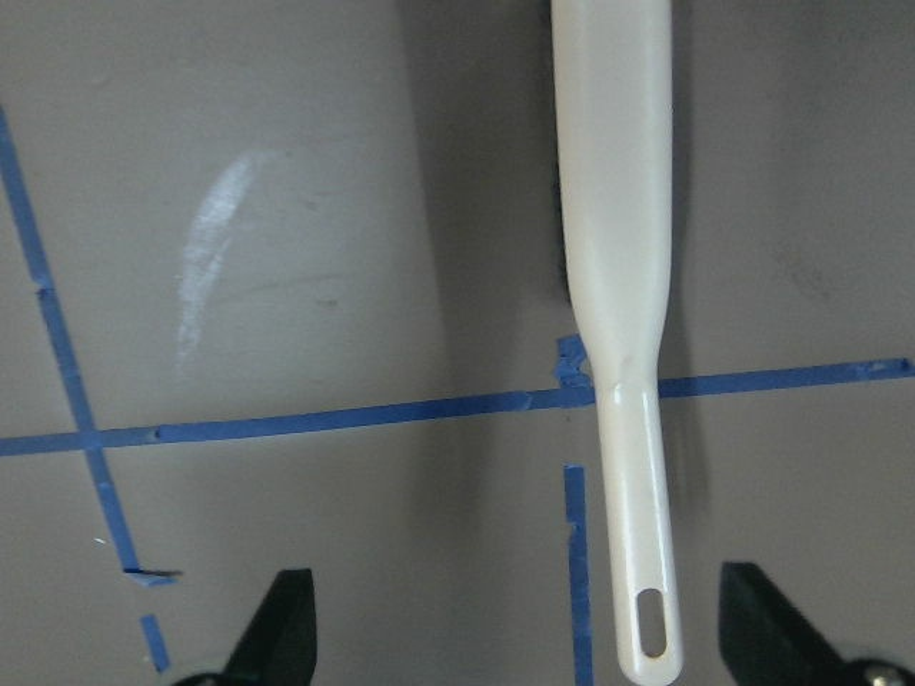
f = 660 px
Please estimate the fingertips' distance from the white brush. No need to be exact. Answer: 17 cm.
